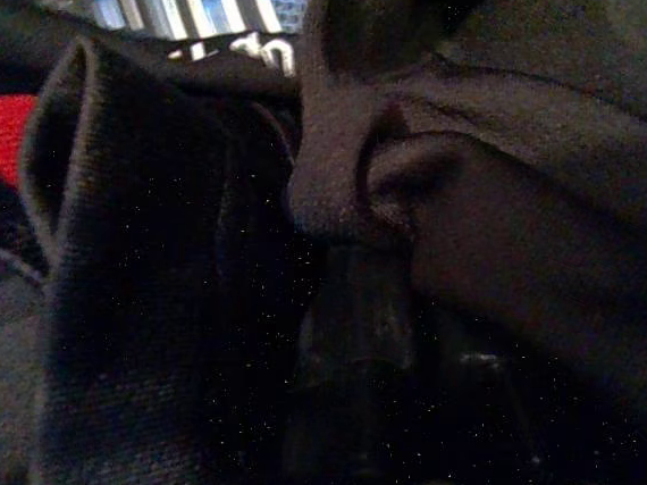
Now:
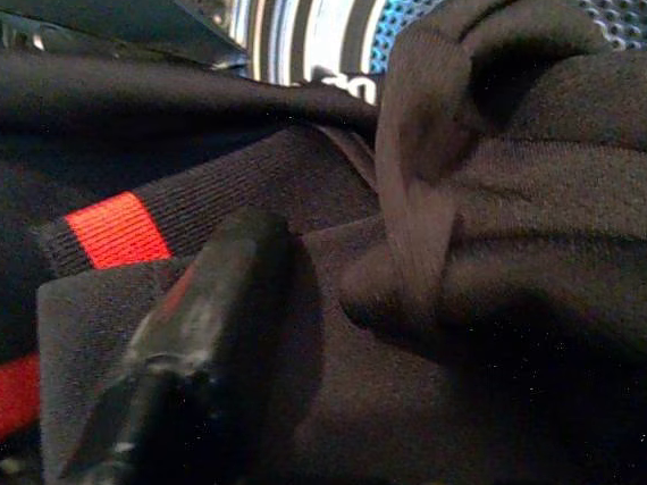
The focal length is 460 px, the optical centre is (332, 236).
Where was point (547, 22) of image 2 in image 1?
out of view
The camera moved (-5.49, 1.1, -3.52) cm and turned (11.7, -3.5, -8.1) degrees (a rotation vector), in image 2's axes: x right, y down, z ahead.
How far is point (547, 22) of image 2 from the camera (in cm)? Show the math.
Same point in image 1: out of view, so can't triangulate
Depth ≈ 9.1 cm
